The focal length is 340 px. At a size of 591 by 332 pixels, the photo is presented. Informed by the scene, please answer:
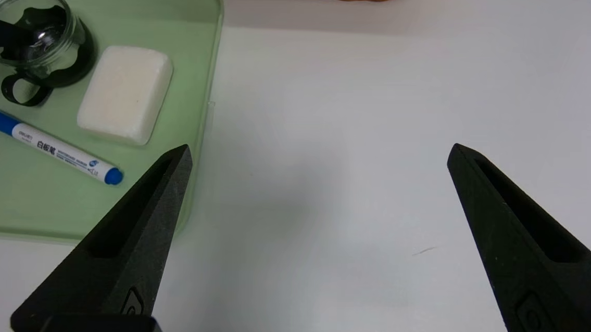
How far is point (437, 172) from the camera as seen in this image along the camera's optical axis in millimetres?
299

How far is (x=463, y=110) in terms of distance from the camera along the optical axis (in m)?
0.316

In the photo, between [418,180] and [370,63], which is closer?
[418,180]

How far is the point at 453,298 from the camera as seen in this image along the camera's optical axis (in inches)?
10.57

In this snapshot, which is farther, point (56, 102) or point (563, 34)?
point (563, 34)

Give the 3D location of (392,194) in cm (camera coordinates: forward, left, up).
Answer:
(29.3, -8.3, -2.5)

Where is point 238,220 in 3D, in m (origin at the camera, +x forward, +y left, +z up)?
(0.287, 0.048, -0.046)

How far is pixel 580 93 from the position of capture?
0.321 meters

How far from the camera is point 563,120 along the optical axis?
0.313 meters

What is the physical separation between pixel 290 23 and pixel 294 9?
18 millimetres

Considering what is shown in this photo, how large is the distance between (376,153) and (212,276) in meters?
0.176

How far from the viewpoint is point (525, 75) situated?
327 mm

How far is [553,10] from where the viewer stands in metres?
0.349

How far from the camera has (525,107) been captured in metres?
0.317

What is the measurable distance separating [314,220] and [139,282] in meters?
0.220

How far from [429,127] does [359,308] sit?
0.171 m

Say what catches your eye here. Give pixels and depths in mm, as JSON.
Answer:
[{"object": "table", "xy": [317, 272], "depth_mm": 275}]

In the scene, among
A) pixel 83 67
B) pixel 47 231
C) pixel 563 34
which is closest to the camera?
pixel 47 231
